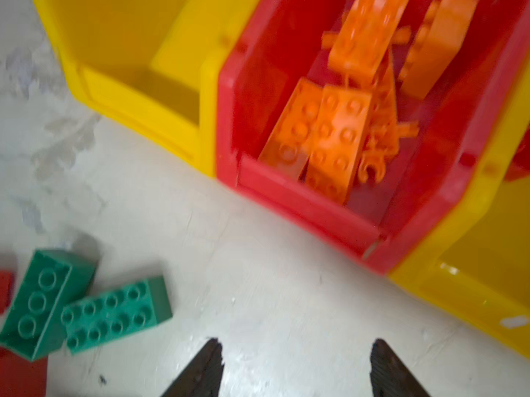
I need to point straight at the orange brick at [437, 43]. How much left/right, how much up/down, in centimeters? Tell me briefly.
Just 8.2cm to the right and 10.7cm up.
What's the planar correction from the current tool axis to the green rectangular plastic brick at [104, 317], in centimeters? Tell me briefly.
The gripper should go 13.0cm to the left and 4.6cm down.
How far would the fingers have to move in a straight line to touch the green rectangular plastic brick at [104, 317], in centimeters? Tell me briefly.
That's about 15.2cm.
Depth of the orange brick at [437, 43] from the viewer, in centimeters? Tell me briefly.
The camera is 14.2cm from the orange brick at [437, 43].
